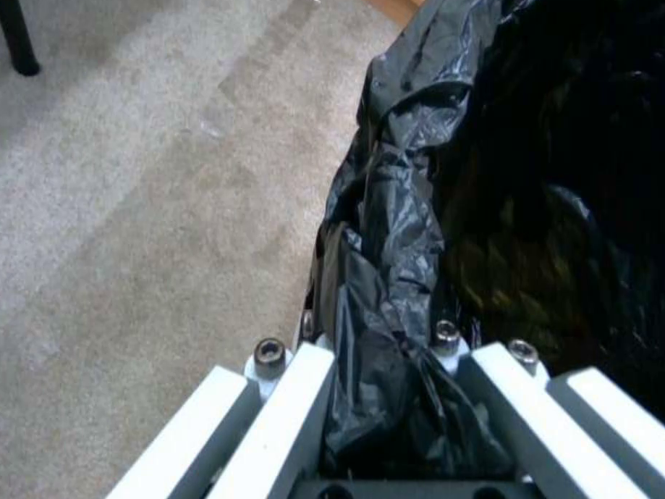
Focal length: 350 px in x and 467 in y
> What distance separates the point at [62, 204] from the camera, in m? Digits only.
0.412
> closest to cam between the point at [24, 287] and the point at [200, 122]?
point at [24, 287]
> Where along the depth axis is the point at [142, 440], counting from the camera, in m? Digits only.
0.347
